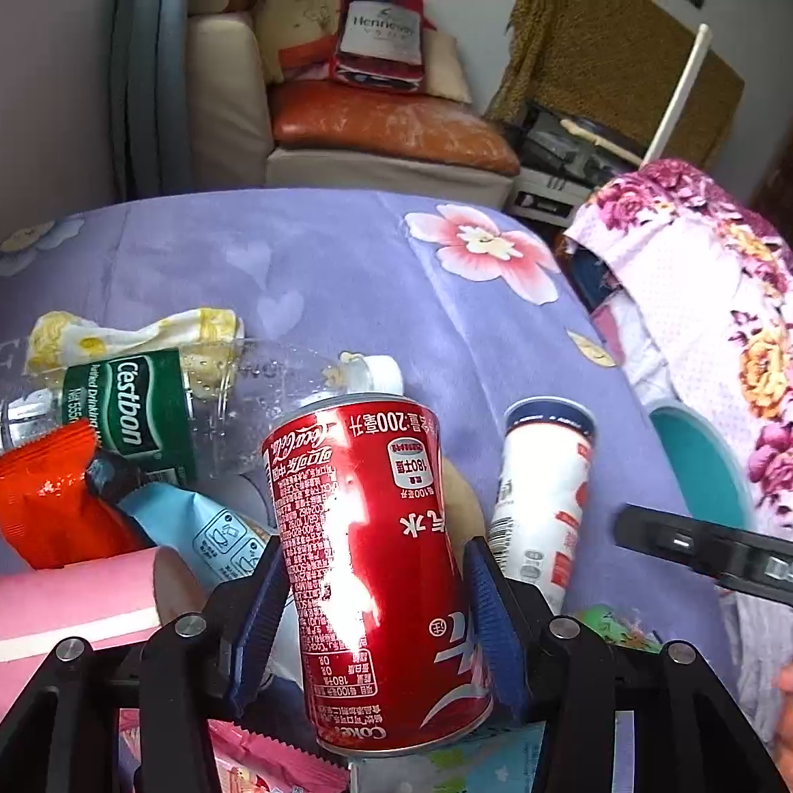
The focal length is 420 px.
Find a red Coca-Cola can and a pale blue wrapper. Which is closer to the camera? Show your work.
Red Coca-Cola can: at (373, 566), depth ≈ 10.1 cm
Pale blue wrapper: at (201, 533), depth ≈ 15.0 cm
Compare the depths: 10.1 < 15.0
Closer: red Coca-Cola can
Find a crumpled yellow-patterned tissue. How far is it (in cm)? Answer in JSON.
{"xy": [127, 335], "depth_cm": 20.1}
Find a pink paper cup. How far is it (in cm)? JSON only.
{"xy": [59, 614], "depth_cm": 8.9}
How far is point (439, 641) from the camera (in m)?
0.097
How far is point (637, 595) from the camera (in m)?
0.218
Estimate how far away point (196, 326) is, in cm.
22.1
